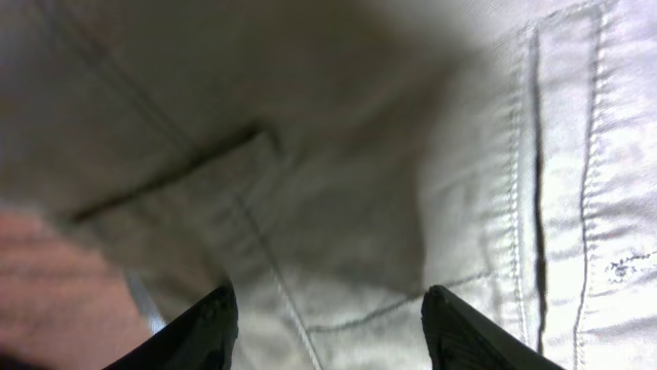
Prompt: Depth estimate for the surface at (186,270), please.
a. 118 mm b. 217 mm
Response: a.

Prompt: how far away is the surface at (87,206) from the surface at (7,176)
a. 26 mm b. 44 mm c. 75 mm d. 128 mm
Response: a.

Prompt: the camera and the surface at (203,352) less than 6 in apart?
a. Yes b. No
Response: a.

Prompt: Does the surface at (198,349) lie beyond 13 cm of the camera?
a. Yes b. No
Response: b.

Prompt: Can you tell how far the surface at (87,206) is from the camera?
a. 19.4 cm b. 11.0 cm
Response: b.

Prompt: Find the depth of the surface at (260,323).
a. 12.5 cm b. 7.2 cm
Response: a.

